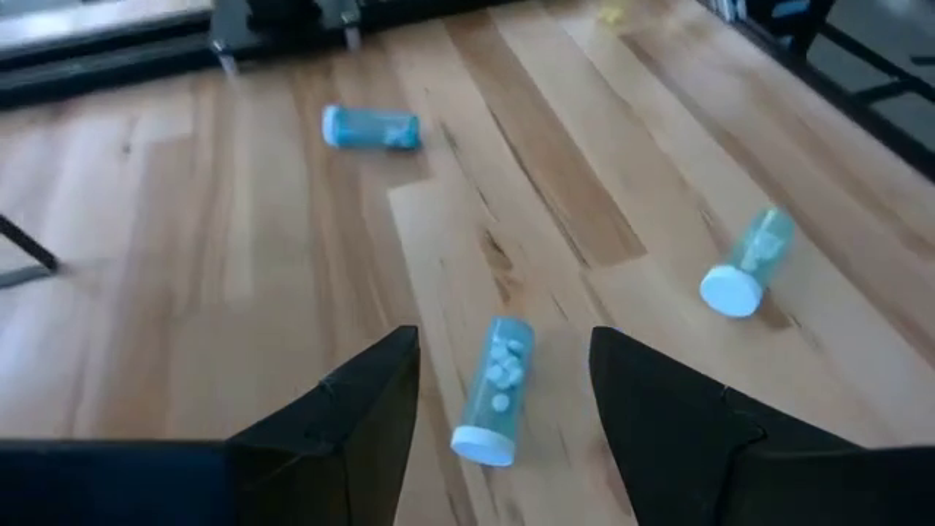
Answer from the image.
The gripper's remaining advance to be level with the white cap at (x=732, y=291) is 11.4 cm.
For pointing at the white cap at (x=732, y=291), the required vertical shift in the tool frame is down.
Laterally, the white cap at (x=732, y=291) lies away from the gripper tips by 11.6 cm right.
